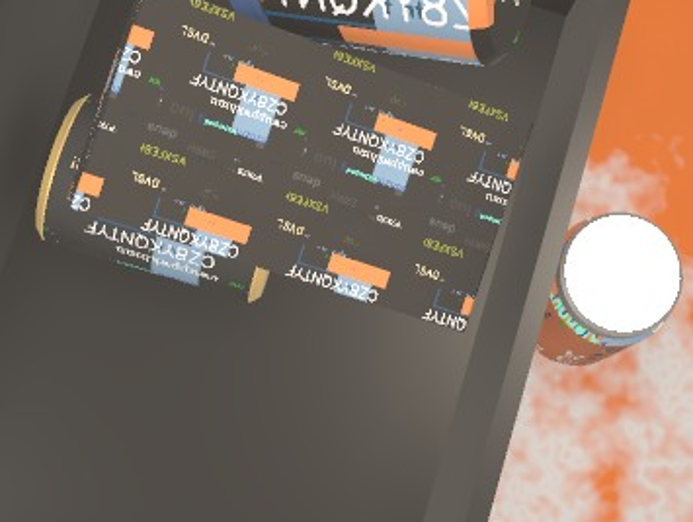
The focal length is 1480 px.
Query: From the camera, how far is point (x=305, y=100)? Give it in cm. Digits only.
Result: 62.6
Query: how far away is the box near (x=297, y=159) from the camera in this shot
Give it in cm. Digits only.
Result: 62.8
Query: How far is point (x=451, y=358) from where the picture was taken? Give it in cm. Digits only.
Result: 77.6
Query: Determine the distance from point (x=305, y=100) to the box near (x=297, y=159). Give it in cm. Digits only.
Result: 2.5
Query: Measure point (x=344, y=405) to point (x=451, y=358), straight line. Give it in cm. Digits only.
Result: 6.1
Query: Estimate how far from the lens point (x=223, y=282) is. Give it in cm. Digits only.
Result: 70.9
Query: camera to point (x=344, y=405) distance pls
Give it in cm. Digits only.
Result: 76.9
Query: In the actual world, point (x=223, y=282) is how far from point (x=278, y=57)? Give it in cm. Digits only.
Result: 13.3
